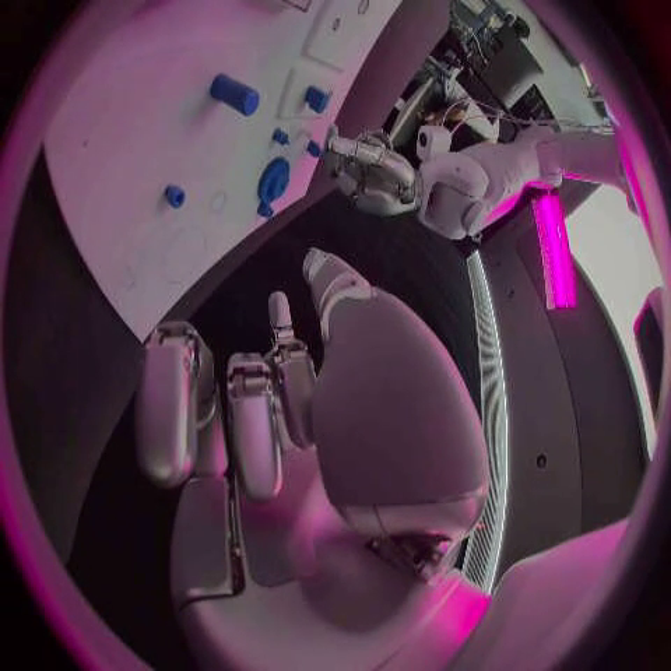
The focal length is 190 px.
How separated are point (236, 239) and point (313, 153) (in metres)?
0.171

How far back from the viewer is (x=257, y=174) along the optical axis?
202 mm

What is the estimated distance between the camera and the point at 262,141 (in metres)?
0.165

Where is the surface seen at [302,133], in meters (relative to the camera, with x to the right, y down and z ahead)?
(-0.040, -0.238, 0.215)

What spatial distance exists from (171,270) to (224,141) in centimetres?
12.0

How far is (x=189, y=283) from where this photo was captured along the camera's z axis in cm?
20.3

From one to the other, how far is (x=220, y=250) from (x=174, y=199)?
145mm

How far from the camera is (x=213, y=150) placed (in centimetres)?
11.8

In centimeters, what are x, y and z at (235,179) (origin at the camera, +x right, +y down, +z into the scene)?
(-10.8, -14.3, 17.3)

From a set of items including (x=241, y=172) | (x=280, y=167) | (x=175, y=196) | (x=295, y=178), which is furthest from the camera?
(x=295, y=178)

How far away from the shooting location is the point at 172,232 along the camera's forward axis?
0.133 m

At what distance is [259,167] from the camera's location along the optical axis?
194 mm

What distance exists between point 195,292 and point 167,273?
0.314 feet

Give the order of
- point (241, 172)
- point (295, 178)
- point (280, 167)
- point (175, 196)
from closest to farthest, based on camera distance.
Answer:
point (175, 196) → point (241, 172) → point (280, 167) → point (295, 178)

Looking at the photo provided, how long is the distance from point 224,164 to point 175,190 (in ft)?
0.231

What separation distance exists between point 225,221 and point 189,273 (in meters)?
0.071

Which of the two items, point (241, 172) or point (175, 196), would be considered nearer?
point (175, 196)

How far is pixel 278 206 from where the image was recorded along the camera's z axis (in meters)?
0.317

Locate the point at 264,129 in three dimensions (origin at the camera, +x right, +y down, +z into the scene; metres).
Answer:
(-0.072, -0.183, 0.154)

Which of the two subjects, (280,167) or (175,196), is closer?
(175,196)

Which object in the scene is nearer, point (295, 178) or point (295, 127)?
point (295, 127)

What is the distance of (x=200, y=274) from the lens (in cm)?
21.8

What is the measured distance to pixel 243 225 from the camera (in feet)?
0.832
